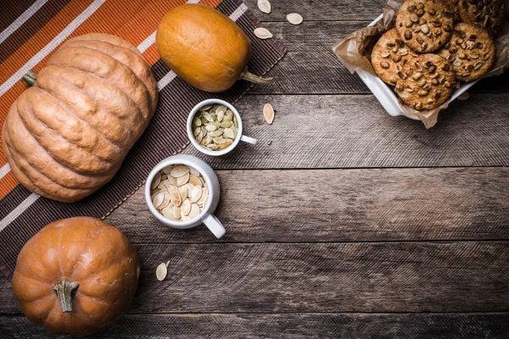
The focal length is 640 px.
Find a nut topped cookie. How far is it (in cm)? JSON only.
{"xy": [426, 81], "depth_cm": 84.1}
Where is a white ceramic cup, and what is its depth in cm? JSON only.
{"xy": [210, 201], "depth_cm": 88.2}
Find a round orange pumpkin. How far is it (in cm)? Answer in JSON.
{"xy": [76, 276], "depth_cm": 83.9}
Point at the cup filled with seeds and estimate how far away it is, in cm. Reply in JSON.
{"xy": [184, 193], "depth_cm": 91.0}
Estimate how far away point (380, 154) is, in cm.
95.0
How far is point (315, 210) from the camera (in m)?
0.952
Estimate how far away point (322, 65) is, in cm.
94.6
